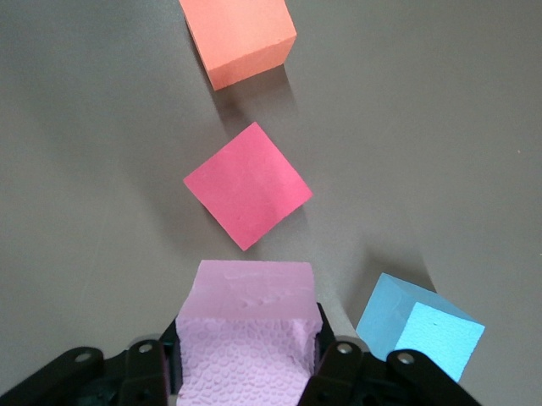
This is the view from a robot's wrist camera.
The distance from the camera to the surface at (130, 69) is 24.9 cm.
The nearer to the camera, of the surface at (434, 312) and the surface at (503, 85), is the surface at (434, 312).
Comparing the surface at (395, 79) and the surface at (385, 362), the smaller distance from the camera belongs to the surface at (385, 362).
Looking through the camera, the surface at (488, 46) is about 27.2 cm away.
